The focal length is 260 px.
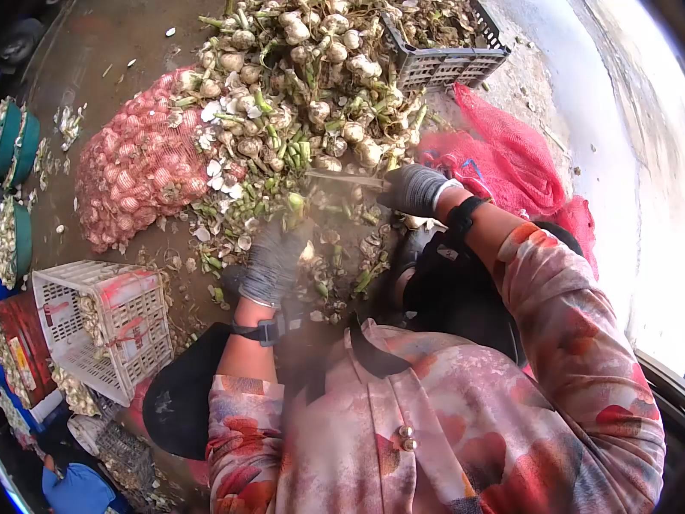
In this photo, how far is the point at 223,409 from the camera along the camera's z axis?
256 mm

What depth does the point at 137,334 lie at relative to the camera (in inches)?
21.59

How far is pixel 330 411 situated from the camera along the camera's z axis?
212 millimetres

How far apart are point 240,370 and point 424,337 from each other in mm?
235

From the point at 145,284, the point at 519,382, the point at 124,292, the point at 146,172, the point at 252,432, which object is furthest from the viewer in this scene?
the point at 145,284

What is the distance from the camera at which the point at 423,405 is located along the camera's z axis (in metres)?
0.190

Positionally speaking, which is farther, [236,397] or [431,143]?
[431,143]

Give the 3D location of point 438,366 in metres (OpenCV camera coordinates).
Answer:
(0.091, 0.103, 0.222)

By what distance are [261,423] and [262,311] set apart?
146mm

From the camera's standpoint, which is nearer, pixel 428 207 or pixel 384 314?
pixel 428 207

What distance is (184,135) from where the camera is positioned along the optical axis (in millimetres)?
492

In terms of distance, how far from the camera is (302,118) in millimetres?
548

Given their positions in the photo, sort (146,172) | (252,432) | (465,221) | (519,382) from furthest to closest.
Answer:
(146,172) > (465,221) > (252,432) > (519,382)

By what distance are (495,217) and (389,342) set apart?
0.207 metres

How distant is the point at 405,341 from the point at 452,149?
470mm

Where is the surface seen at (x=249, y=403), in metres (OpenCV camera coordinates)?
(-0.112, 0.177, 0.268)

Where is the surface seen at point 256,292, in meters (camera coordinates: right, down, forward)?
(-0.109, 0.045, 0.320)

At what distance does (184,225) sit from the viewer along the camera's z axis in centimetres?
65.0

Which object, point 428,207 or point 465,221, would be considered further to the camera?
point 428,207

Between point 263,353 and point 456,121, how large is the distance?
715 millimetres

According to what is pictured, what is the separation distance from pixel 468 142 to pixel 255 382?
0.659m

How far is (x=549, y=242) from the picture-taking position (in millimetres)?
231

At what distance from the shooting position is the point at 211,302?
68.0cm
